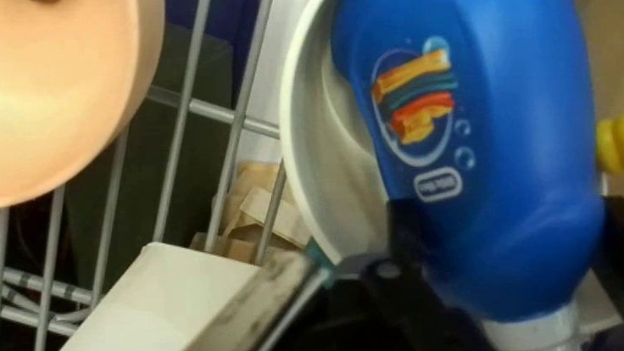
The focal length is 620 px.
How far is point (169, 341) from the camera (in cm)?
19.3
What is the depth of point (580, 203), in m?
0.15
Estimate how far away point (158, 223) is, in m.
0.24
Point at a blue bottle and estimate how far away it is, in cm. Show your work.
Location: (458, 38)
Endpoints: (375, 149), (590, 76)
Apparent span = √((590 − 375)² + (149 − 76)²) = 227 px
Actual span ≈ 5.7 cm
Distance from the camera = focal length × actual span ÷ apparent span = 620 × 5.7 ÷ 227 = 15.6 cm
